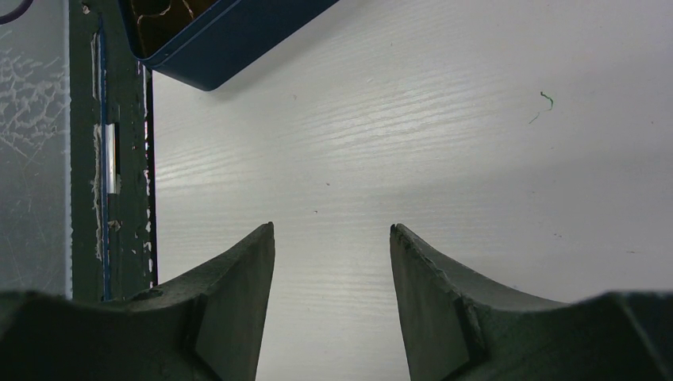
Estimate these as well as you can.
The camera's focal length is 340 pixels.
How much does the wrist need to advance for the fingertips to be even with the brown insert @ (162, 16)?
181 millimetres in the pointing direction.
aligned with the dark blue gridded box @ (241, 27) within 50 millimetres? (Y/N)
N.
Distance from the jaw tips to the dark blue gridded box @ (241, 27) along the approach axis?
Approx. 149 millimetres.
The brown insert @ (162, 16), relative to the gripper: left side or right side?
I'm going with left.
